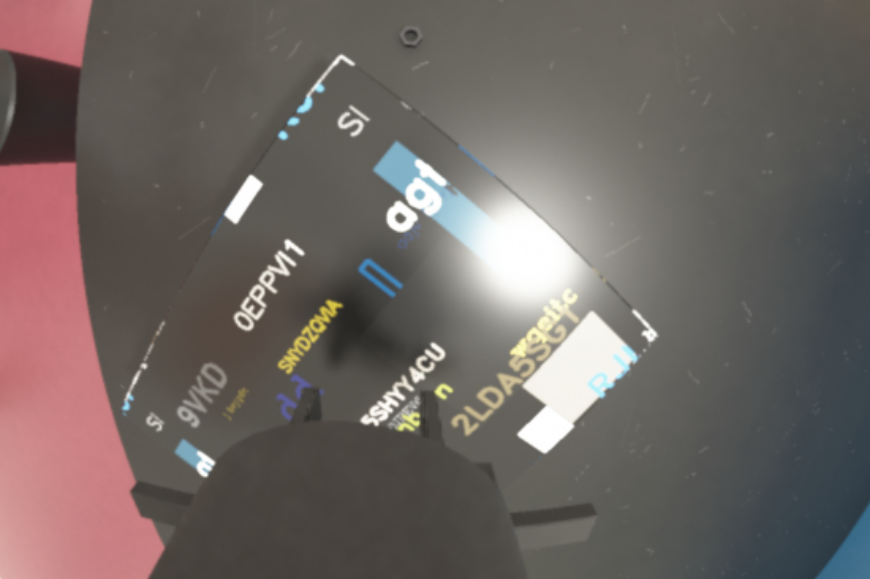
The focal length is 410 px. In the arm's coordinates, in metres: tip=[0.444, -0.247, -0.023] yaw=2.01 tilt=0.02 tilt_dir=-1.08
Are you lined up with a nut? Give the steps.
Nut: pixel (410, 30)
Spot straight below the gripper: (374, 379)
Error right in the picture ≈ 0.011 m
Error up in the picture ≈ 0.158 m
Picture right, in the arm's axes = (cos(yaw), sin(yaw)) = (cos(2.01), sin(2.01)) = (-0.425, 0.905)
Picture up, in the arm's axes = (-sin(yaw), cos(yaw)) = (-0.905, -0.425)
Move = error right · picture right + error up · picture up = 0.011 · (-0.425, 0.905) + 0.158 · (-0.905, -0.425) = (-0.148, -0.057) m
Goal = tip + move = (0.444, -0.247) + (-0.148, -0.057) = (0.296, -0.304) m
Distance to move = √((-0.148)² + (-0.057)²) = 0.159 m
Lined up (within 0.02 m)? 0.159 ≥ 0.02, so no
